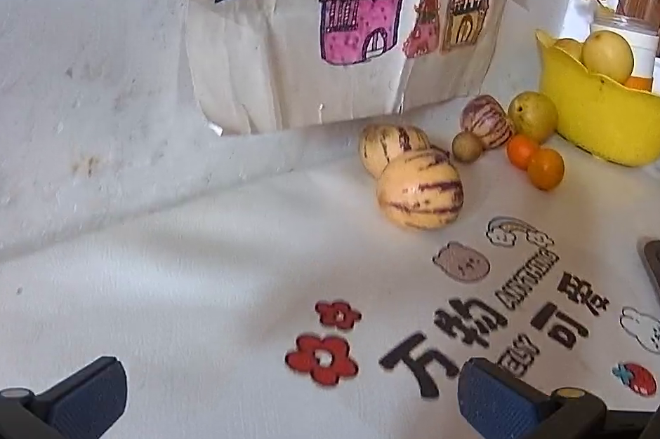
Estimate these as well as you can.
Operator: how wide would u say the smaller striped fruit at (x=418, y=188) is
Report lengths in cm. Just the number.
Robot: 5.1
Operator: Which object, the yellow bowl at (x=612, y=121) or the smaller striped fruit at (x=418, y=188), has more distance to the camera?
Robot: yellow bowl
